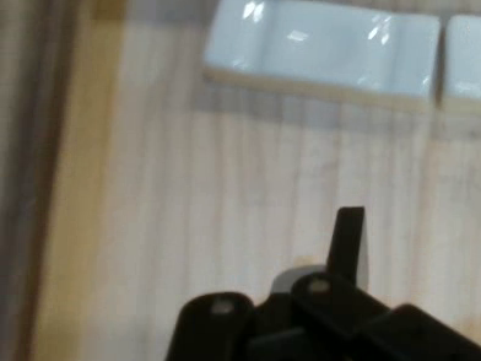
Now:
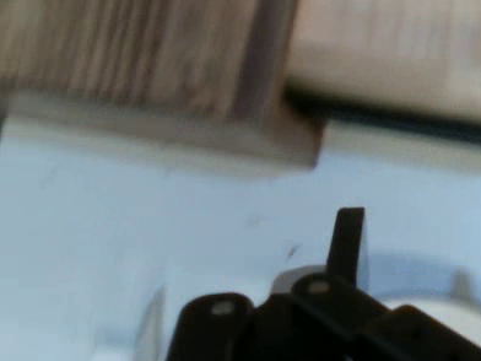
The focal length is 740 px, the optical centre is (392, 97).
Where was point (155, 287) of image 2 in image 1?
out of view
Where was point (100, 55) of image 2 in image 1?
out of view
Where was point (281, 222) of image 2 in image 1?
out of view
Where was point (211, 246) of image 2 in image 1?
out of view
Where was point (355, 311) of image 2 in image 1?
on the gripper
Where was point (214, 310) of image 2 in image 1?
on the gripper
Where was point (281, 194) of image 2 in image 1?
out of view
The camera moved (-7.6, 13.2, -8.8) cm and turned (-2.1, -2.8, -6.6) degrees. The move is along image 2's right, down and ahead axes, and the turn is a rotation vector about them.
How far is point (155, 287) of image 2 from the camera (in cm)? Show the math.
Match in image 1: out of view, so can't triangulate
Depth by eye ≈ 41.9 cm
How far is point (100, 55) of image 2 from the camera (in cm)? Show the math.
Match in image 1: out of view, so can't triangulate
Depth by eye ≈ 30.7 cm
